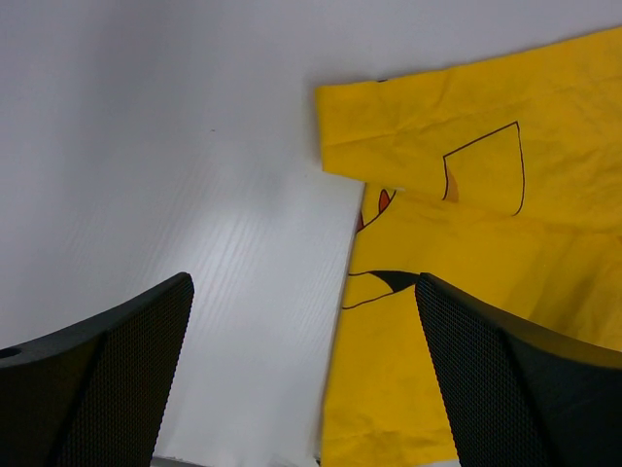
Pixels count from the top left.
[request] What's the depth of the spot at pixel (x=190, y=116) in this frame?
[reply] 29 centimetres.
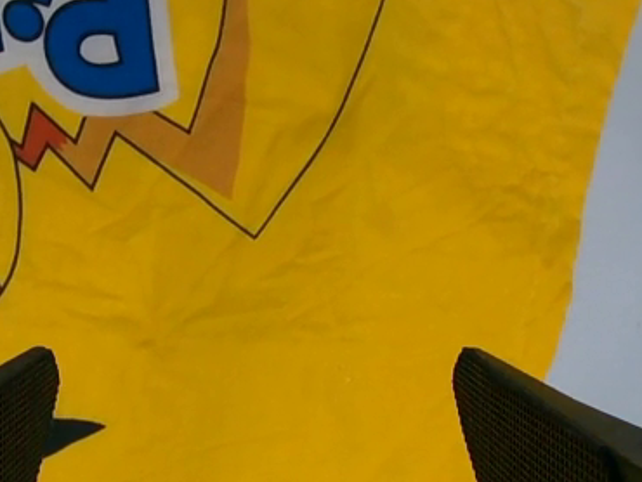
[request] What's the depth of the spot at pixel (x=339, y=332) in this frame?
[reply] 40 centimetres.
